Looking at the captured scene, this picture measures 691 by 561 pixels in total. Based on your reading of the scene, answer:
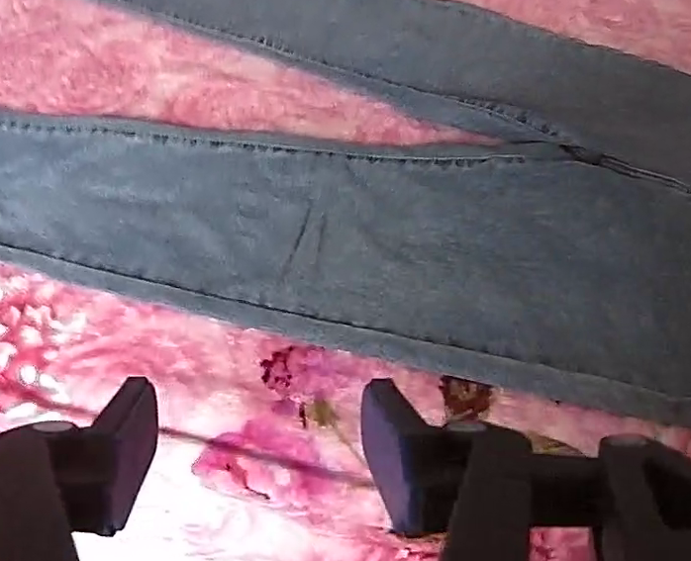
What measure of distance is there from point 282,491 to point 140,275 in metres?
0.20

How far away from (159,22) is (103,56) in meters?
0.08

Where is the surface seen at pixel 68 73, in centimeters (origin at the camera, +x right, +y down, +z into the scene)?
(-28.9, -21.6, 71.8)

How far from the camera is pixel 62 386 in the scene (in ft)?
1.66

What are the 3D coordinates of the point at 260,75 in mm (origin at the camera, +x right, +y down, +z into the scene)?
(-84, -207, 725)

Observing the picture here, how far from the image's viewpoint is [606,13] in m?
0.83

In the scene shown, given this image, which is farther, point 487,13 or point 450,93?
point 487,13

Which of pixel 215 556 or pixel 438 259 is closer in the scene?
pixel 215 556

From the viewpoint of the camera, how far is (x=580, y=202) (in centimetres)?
61.6

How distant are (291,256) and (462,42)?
0.35 metres

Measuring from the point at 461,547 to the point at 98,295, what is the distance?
1.702ft

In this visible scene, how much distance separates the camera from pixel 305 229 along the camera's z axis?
0.60 meters

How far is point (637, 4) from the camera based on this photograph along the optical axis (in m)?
0.84

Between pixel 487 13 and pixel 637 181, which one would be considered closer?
pixel 637 181

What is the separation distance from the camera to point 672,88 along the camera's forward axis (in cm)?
74.2

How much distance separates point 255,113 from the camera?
2.266 ft

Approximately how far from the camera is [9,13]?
784 mm
